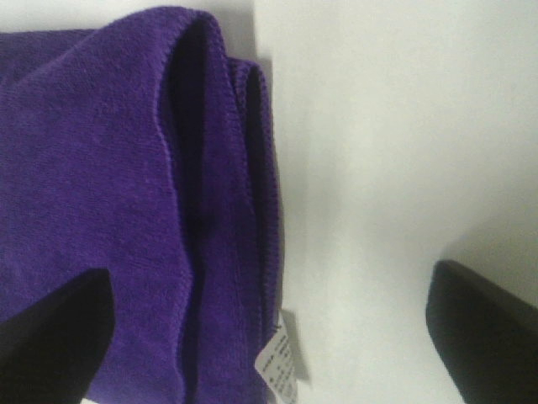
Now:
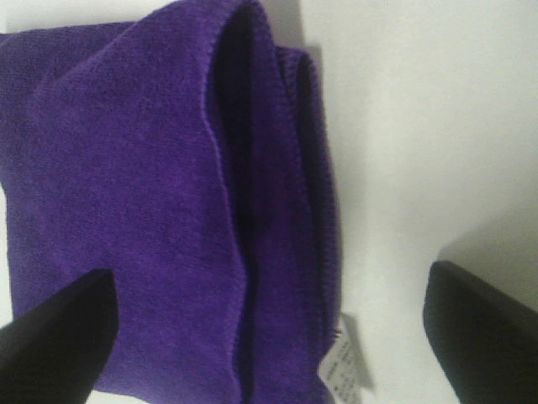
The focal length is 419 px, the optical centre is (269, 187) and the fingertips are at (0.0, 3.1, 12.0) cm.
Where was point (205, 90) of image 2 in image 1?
[159, 96]
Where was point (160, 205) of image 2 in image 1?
[112, 207]
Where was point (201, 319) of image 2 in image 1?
[148, 318]
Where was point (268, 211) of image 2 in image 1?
[215, 213]
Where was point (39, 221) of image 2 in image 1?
out of view
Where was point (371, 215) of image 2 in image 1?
[311, 217]
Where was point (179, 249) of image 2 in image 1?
[129, 250]
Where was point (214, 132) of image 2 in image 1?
[166, 136]
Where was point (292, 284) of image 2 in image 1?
[235, 282]
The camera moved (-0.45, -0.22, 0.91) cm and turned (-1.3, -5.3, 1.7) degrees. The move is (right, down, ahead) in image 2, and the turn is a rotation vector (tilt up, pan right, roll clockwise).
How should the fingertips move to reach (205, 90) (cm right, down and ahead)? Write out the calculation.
Match in image 1: (159, 96)
Lens distortion: small
Without the rotation = (159, 96) rotated by (1.3, 5.3, -1.7) degrees = (196, 91)
Disparity in x = 196 − 205 = -9 px, too small to triangulate
Depth by eye ≈ 12.9 cm
Right of the camera = (x − centre x) × depth ÷ focal length = (205 − 269) × 12.9 ÷ 419 = -2.0 cm
Down from the camera = (y − centre y) × depth ÷ focal length = (90 − 187) × 12.9 ÷ 419 = -3.0 cm
Offset = (right, down, depth) − fingertips = (-2.0, -3.0, 12.9) − (0.0, 3.1, 12.0) = (-2.0, -6.1, 0.9) cm
Between the fingers? no
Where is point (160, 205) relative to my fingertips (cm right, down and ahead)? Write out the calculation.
Match in image 1: (112, 207)
Lens distortion: small
Without the rotation = (112, 207) rotated by (1.3, 5.3, -1.7) degrees = (155, 201)
Disparity in x = 155 − 160 = -5 px, too small to triangulate
Depth by eye ≈ 16.0 cm
Right of the camera = (x − centre x) × depth ÷ focal length = (160 − 269) × 16.0 ÷ 419 = -4.2 cm
Down from the camera = (y − centre y) × depth ÷ focal length = (205 − 187) × 16.0 ÷ 419 = 0.7 cm
Offset = (right, down, depth) − fingertips = (-4.2, 0.7, 16.0) − (0.0, 3.1, 12.0) = (-4.2, -2.4, 4.0) cm
Between the fingers? no
